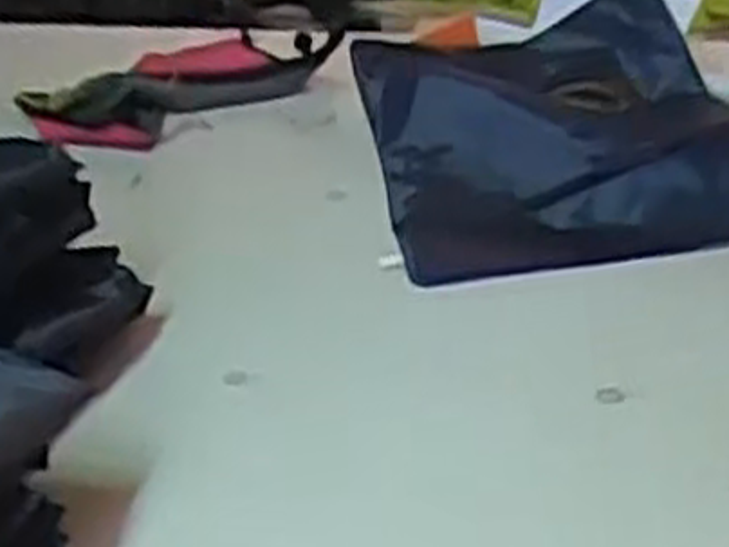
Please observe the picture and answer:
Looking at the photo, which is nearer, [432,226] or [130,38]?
[432,226]

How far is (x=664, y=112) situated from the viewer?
3.387 feet

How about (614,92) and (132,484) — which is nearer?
(132,484)

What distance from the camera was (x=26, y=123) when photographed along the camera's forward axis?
3.903 ft

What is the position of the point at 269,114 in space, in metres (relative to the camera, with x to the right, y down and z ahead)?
(-0.076, -0.131, 1.167)

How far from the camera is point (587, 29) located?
1.158 meters

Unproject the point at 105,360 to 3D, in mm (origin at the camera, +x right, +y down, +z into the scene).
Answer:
(-152, 52, 846)

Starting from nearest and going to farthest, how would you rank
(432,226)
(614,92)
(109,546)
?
(109,546), (432,226), (614,92)

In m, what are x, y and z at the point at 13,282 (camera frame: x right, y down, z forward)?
(-0.194, 0.006, 0.808)

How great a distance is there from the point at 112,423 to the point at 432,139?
0.384 meters

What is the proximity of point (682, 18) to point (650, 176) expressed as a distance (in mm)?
223

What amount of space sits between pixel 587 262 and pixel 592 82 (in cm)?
25.2

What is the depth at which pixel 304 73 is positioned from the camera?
1.212 metres

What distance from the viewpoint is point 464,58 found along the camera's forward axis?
1.165 m

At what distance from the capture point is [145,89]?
1158 mm

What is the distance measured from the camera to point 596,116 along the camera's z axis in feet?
3.545

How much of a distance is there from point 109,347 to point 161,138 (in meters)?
0.331

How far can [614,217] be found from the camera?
965 millimetres

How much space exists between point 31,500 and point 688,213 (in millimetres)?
512

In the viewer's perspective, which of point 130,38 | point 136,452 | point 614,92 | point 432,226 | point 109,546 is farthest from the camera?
point 130,38

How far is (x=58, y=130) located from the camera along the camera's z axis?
1160 millimetres

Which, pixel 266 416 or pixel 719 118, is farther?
pixel 719 118

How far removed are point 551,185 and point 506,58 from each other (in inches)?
7.87
